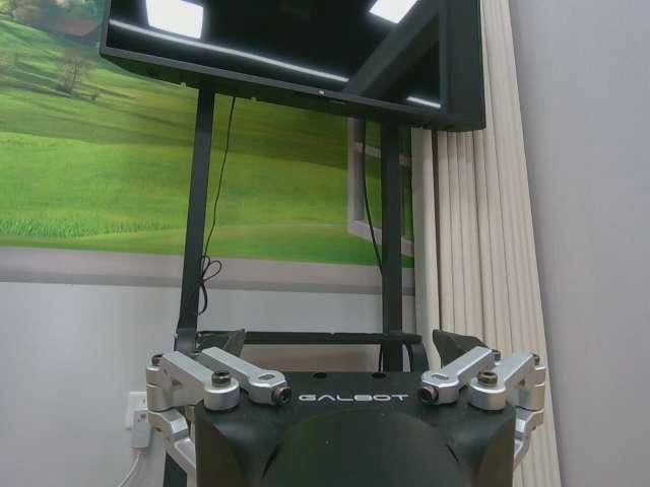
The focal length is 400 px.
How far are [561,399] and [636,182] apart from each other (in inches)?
24.09

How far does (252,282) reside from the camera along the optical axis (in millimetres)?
1086

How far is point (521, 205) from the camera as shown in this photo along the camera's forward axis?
1189 millimetres

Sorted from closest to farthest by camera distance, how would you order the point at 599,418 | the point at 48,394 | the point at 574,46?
1. the point at 48,394
2. the point at 599,418
3. the point at 574,46

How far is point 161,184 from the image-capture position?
1064 millimetres

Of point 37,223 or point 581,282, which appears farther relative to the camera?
point 581,282

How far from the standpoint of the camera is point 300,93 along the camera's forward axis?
946 mm

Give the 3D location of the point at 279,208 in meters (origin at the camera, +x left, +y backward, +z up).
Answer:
(0.113, -1.140, 0.109)

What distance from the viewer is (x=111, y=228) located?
101.2 centimetres

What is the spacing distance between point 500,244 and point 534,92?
516 mm

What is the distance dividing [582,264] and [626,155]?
0.963ft

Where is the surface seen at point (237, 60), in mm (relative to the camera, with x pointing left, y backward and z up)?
(188, -903, 426)

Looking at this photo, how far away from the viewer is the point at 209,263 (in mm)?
1065

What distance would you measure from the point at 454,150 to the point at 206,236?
75.3cm

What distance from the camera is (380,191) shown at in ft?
4.048

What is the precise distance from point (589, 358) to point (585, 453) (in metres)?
0.247

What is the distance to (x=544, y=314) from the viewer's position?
1.168 m

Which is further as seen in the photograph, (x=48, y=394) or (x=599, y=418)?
(x=599, y=418)

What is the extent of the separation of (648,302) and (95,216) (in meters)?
1.353

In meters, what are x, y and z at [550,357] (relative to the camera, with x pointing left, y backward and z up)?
(-0.666, -1.133, -0.320)

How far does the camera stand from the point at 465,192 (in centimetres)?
115.3

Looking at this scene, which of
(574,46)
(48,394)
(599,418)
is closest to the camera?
(48,394)
